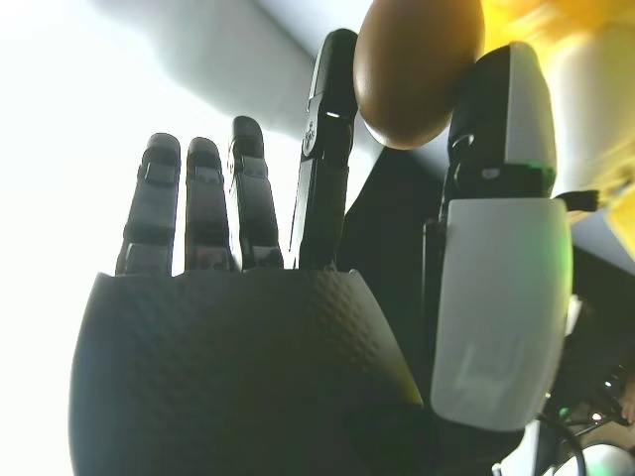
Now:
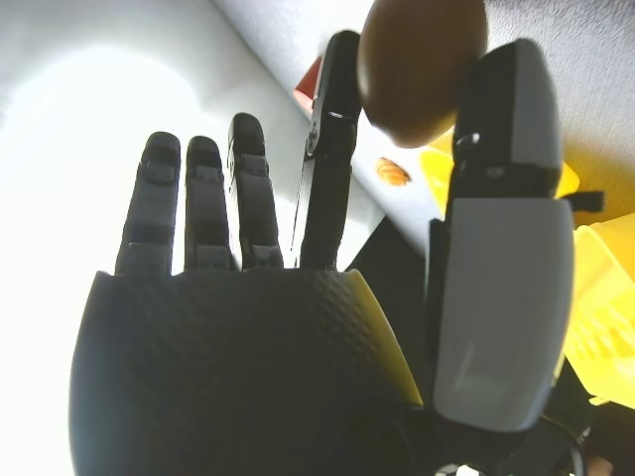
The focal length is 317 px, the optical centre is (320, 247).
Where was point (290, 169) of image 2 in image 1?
[258, 87]
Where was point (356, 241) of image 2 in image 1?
[361, 170]
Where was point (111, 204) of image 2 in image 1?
[30, 166]
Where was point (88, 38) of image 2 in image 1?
out of view
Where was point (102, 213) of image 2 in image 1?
[22, 179]
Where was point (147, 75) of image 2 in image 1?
out of view
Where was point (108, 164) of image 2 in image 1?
[4, 111]
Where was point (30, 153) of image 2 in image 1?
out of view
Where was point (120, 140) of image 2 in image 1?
[7, 75]
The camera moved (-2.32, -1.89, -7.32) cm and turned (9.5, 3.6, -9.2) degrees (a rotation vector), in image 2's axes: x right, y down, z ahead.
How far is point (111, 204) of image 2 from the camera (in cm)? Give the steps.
Same point in image 1: (30, 166)
Lens distortion: too large to triangulate
Depth by eye: about 29.9 cm
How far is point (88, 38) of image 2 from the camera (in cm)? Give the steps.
Same point in image 1: out of view, so can't triangulate
Depth by eye: about 23.3 cm
